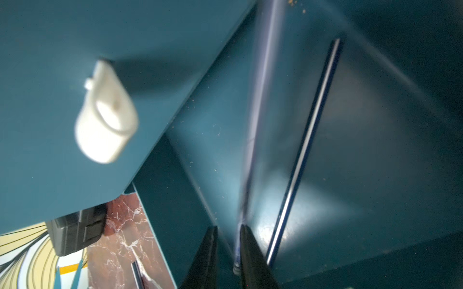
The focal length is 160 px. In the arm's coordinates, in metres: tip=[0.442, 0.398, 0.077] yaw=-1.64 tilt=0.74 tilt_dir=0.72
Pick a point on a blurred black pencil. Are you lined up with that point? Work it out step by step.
Blurred black pencil: at (260, 100)
Spot straight below the gripper: (261, 208)
Offset right in the picture ≈ 0.002 m
Offset up in the picture ≈ 0.084 m
Picture right, in the arm's axes = (cos(yaw), sin(yaw)) = (cos(-1.64), sin(-1.64)) = (-0.069, -0.998)
Picture up, in the arm's axes = (-sin(yaw), cos(yaw)) = (0.998, -0.069)
Move = offset right × picture right + offset up × picture up = 0.002 × (-0.069, -0.998) + 0.084 × (0.998, -0.069) = (0.084, -0.008) m
Target = tip + move = (0.442, 0.398) + (0.084, -0.008) = (0.526, 0.390) m
Distance to move = √(0.084² + (-0.008)²) = 0.084 m
Lined up (within 0.02 m)? 0.084 ≥ 0.02, so no
